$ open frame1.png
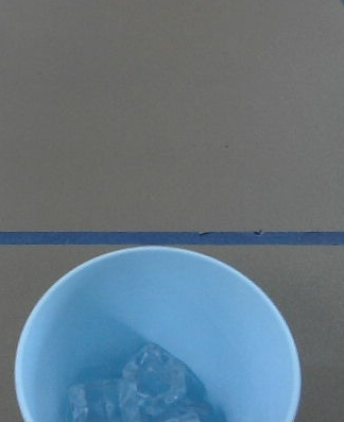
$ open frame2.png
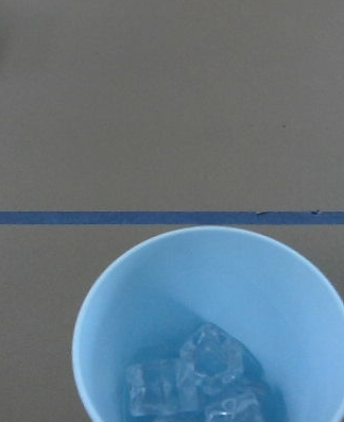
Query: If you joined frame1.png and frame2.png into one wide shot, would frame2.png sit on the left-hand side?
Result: Yes
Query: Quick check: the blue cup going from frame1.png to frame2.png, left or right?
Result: Right
